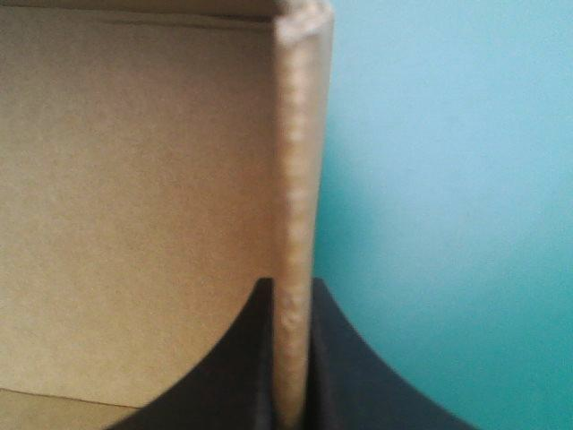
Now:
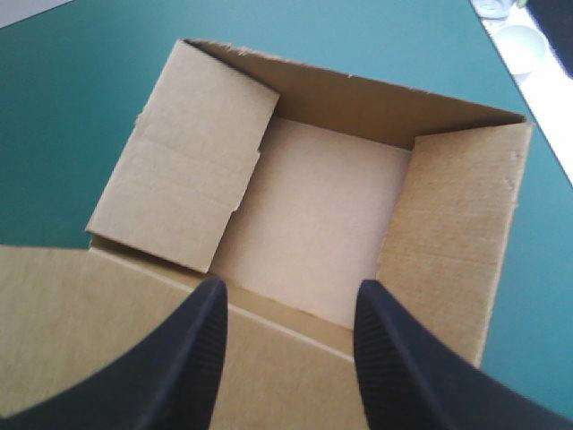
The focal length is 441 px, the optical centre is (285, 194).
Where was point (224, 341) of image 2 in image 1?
on the gripper
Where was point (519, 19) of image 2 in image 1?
out of view
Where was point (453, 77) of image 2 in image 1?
out of view
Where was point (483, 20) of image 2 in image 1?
out of view
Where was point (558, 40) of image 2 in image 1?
out of view
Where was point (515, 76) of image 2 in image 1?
out of view
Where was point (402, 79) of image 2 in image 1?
out of view
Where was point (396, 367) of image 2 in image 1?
on the gripper
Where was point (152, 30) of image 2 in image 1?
out of view
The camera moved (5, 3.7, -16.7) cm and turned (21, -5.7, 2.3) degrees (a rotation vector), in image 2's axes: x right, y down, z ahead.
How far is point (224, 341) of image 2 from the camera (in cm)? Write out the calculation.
In image 1: it moves with the camera, so can't triangulate
Depth ≈ 11.6 cm
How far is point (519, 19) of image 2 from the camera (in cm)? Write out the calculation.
In image 1: out of view, so can't triangulate
Depth ≈ 43.6 cm
